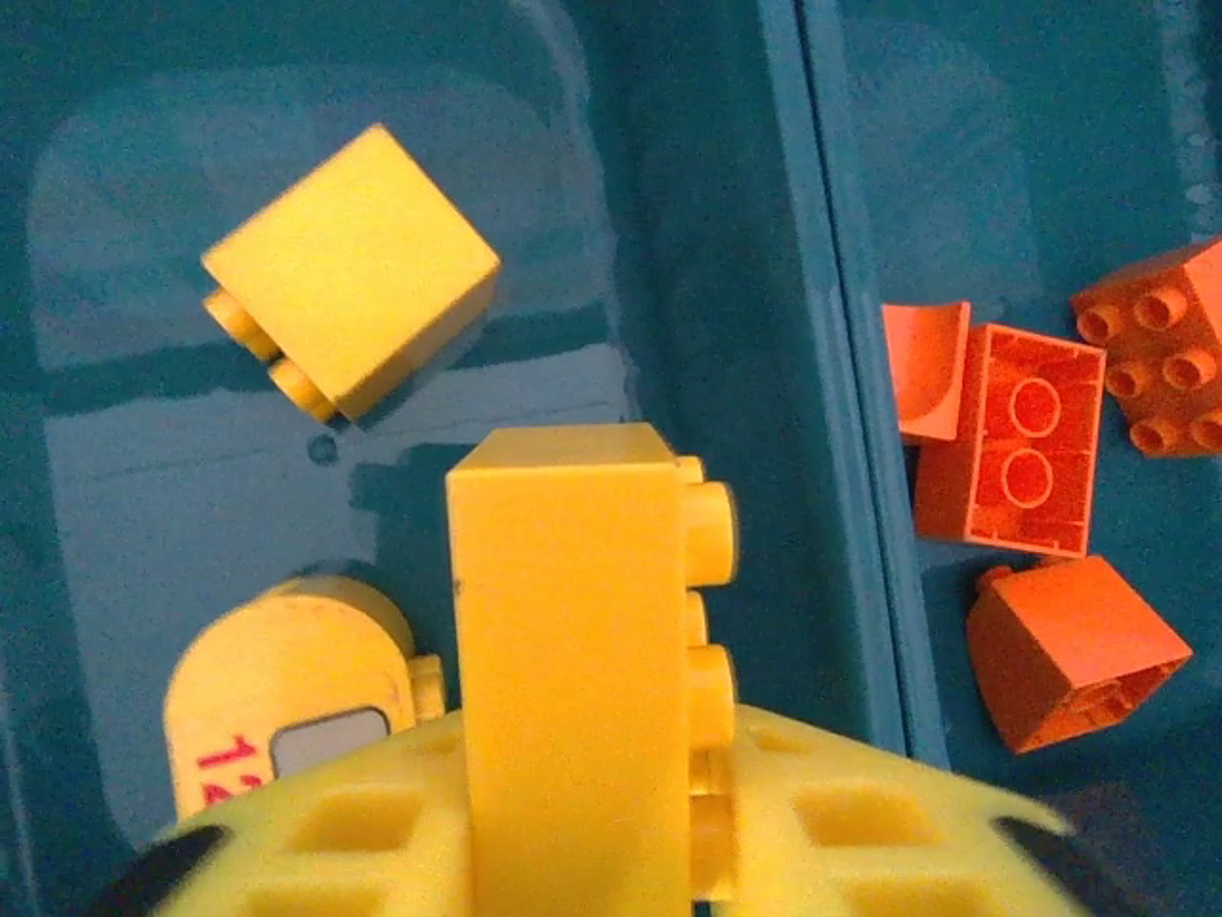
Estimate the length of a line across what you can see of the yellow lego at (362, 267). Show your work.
Actual size ~ 4.5 cm
Opposite edges: (258, 357), (443, 197)
Size in the image = sqrt((443 - 258)**2 + (357 - 197)**2) = 245 px
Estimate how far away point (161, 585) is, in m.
0.146
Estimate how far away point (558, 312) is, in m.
0.165
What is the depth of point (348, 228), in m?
0.124
